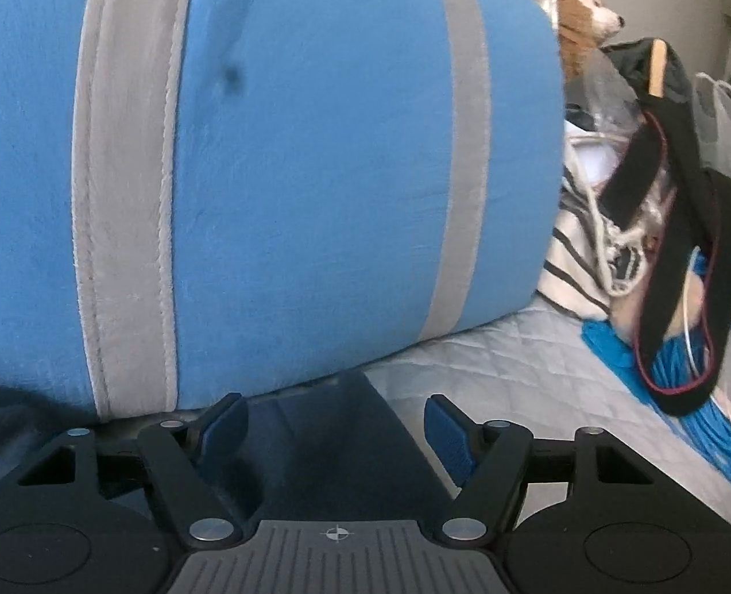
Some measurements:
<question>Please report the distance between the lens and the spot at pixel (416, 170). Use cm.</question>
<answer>22.2</answer>
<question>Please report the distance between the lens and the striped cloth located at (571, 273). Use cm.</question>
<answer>42.2</answer>
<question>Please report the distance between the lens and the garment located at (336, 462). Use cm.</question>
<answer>19.0</answer>
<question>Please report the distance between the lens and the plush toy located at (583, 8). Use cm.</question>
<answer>55.7</answer>
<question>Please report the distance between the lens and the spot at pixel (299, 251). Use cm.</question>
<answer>19.0</answer>
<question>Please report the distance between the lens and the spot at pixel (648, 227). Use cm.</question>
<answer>39.5</answer>
